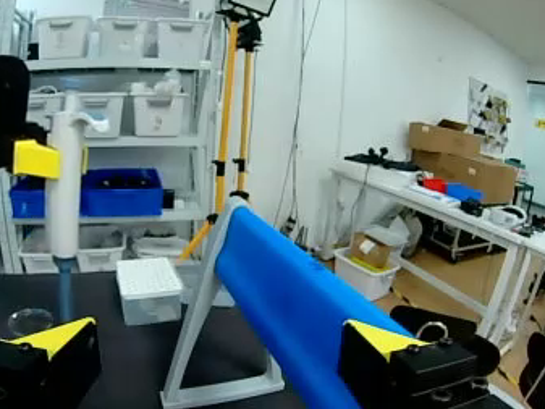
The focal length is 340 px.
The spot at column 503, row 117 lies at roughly 393 cm from the camera.
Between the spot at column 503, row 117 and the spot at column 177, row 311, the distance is 507 cm.
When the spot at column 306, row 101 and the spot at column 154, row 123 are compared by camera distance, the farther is the spot at column 306, row 101.
